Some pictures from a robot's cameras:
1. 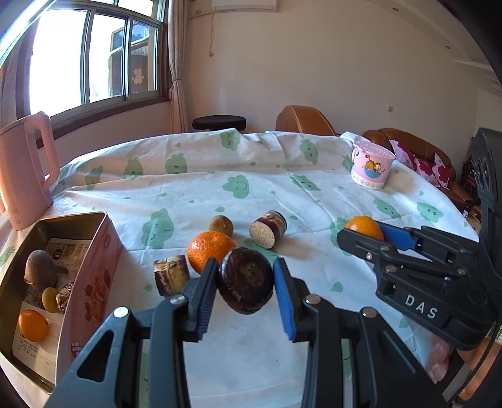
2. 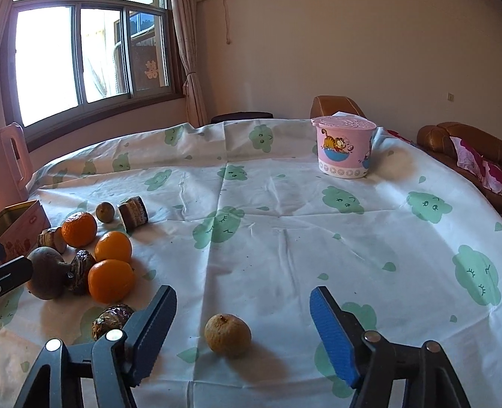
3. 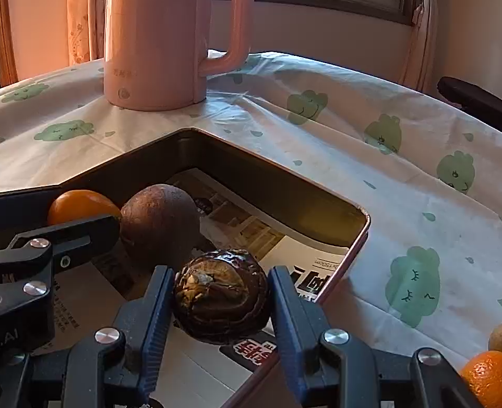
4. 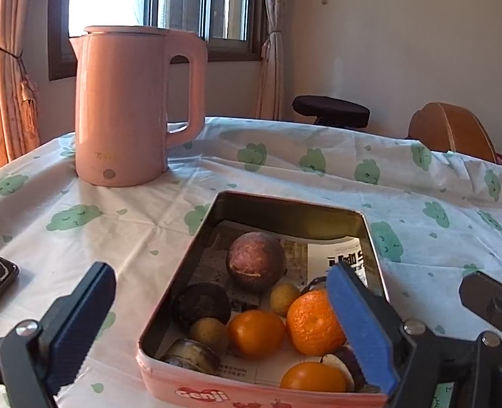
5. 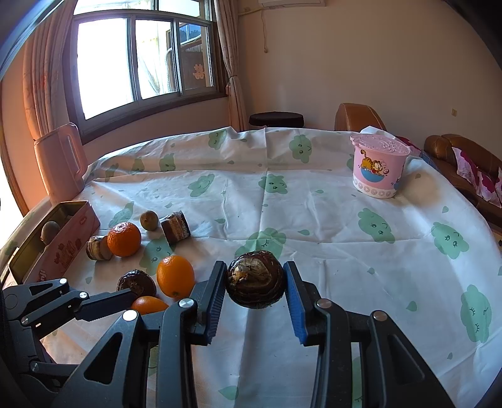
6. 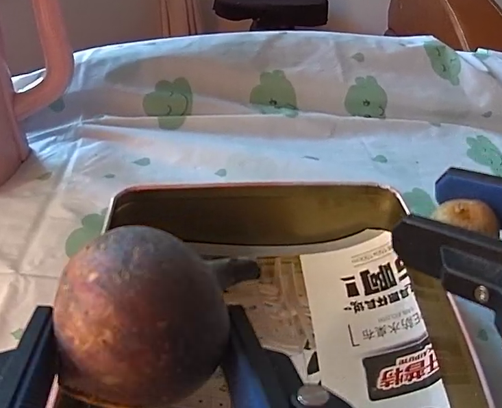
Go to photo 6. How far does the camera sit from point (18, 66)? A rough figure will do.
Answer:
1.18 metres
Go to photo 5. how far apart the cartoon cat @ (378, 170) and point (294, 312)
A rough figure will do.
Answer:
0.25 metres
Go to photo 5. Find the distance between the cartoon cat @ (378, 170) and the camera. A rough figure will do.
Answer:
0.24 metres
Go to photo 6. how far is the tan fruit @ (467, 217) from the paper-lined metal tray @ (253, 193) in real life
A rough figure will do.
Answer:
0.12 metres
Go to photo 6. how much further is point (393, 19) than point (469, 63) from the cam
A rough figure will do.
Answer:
1.53 metres
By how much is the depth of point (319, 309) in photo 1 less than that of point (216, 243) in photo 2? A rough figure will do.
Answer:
0.14 metres
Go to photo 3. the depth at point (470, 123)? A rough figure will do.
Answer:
0.30 metres
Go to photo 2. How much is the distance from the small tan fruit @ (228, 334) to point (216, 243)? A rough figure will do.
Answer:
0.11 metres
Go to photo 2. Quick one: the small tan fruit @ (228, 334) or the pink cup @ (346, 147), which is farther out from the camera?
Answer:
The pink cup
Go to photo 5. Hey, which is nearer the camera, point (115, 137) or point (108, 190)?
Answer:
Point (108, 190)
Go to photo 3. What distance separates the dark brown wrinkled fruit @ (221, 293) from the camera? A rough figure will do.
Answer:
0.10 metres
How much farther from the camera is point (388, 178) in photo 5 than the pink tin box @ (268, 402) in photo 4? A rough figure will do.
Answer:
0.11 metres
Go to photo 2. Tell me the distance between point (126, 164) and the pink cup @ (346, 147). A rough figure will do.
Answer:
0.40 metres
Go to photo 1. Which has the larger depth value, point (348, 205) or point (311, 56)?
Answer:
Point (311, 56)
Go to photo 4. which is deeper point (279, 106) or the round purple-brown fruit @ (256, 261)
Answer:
Point (279, 106)
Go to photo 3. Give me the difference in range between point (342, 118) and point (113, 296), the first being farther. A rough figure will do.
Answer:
0.19 metres
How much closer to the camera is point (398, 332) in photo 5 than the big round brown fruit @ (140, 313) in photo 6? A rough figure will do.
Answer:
0.04 metres
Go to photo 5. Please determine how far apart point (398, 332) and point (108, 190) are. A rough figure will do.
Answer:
0.51 metres
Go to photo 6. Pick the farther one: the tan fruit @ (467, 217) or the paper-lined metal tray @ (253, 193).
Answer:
The paper-lined metal tray
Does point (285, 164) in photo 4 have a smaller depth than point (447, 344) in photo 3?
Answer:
No
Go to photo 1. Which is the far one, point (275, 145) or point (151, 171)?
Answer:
Point (275, 145)
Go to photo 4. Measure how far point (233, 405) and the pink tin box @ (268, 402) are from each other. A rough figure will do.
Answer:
0.02 metres
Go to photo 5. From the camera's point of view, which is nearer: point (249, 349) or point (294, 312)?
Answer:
Point (294, 312)
